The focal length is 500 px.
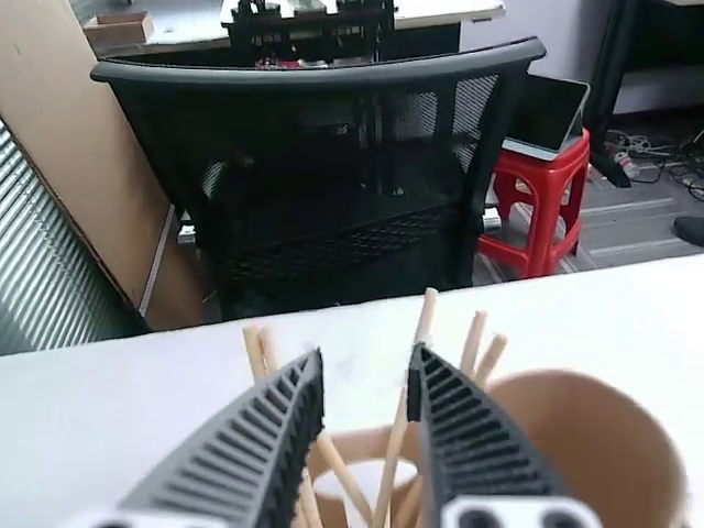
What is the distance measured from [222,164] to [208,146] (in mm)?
32

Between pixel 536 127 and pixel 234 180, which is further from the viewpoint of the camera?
pixel 536 127

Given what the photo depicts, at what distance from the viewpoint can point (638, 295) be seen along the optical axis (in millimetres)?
459

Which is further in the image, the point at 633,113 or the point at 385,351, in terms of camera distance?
the point at 633,113

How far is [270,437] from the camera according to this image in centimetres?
9.7

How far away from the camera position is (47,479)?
37.9 cm

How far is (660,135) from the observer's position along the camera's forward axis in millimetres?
2291

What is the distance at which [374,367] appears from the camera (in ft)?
1.39

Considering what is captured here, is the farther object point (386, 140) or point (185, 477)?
point (386, 140)

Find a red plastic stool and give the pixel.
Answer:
(539, 197)

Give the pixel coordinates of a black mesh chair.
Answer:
(329, 164)

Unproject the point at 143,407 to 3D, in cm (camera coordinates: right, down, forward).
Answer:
(-17.6, 11.8, 41.8)

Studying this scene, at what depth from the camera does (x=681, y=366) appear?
1.299ft

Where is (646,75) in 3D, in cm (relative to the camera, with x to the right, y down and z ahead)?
(132.9, -86.7, 225.6)

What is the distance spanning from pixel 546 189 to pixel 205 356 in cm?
116.5

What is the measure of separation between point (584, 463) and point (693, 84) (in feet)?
8.97

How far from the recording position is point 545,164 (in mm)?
1337

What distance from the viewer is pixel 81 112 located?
1.12 m

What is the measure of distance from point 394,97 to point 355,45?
0.79 metres
